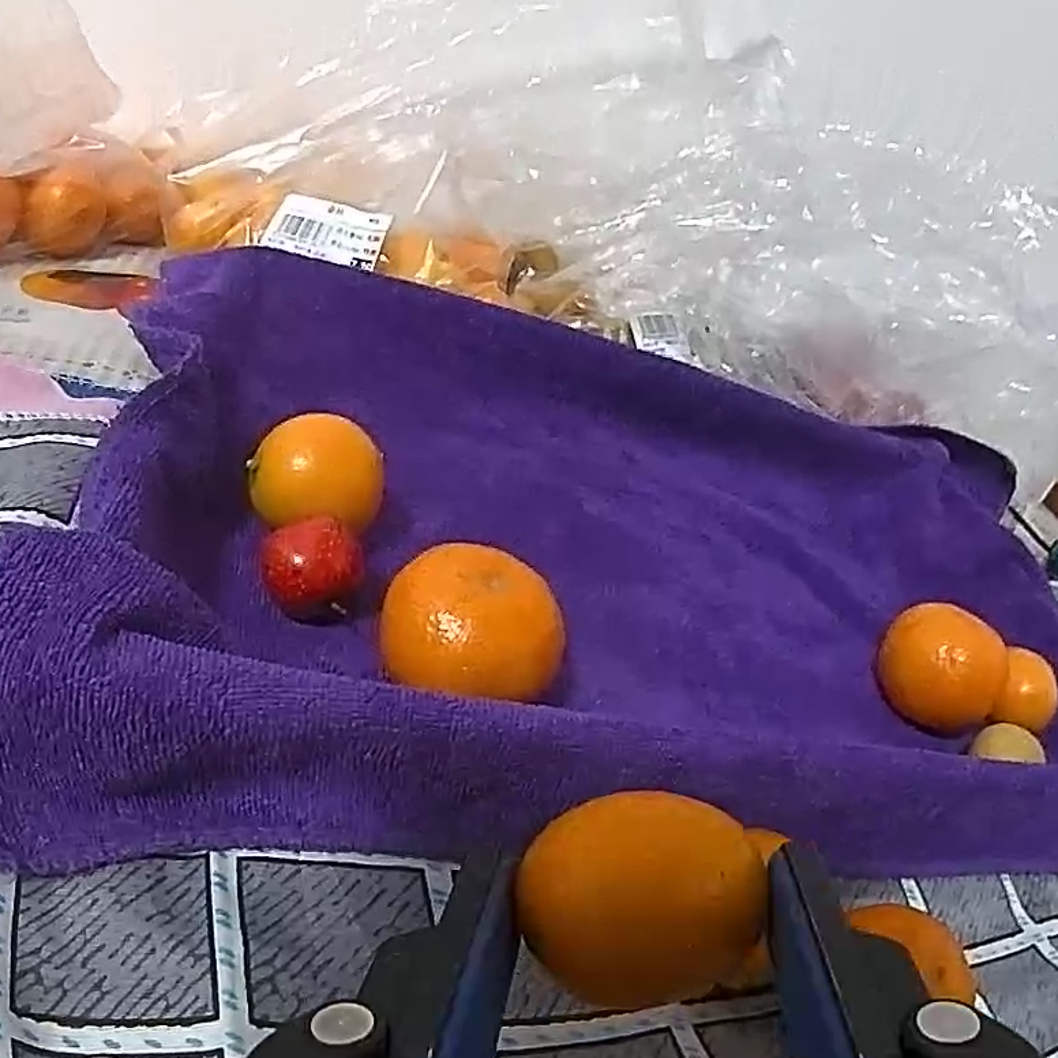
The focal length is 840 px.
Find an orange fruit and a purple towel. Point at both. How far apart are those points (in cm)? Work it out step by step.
Orange fruit: at (637, 895), depth ≈ 10.1 cm
Purple towel: at (727, 544), depth ≈ 30.1 cm
Difference across the image ≈ 7.6 cm
Depth difference = 30.1 - 10.1 = 20.0 cm
Distance = √(difference across the image² + depth difference²) = √(7.6² + 20.0²) = 21.4 cm
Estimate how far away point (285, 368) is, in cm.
23.6
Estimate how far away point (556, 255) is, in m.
0.352
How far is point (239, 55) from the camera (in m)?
0.294
